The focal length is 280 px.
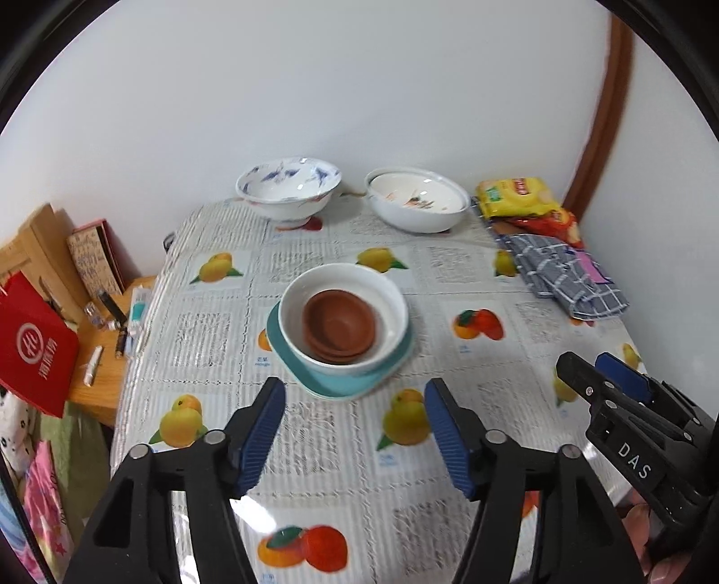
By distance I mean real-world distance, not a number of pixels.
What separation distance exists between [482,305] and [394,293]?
180 millimetres

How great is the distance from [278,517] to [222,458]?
196mm

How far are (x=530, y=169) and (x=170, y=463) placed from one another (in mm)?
805

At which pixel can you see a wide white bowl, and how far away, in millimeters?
(415, 197), 534 millimeters

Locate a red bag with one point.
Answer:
(35, 346)

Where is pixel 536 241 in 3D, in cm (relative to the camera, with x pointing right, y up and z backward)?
(35.0, 13.8, -43.9)

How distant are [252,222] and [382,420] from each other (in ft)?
1.32

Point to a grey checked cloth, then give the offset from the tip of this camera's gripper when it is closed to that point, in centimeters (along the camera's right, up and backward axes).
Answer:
[561, 274], offset (33.5, 9.6, -22.3)

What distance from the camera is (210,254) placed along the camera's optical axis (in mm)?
402

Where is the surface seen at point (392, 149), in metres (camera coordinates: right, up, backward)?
(0.076, 0.334, -0.494)

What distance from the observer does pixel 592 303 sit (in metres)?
0.39

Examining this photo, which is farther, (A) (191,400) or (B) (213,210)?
(B) (213,210)

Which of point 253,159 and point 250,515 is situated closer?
point 250,515

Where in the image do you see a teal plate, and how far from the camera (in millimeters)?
[341,383], 247 millimeters

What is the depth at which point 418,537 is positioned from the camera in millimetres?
191

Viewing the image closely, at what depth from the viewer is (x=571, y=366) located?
12.9 cm

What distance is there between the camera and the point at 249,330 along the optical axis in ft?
1.06

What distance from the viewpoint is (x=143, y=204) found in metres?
0.47

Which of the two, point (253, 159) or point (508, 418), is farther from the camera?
point (253, 159)

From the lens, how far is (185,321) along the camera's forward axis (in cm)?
31.9

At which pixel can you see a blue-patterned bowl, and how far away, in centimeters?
(287, 186), 49.0 centimeters

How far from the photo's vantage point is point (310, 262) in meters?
0.41
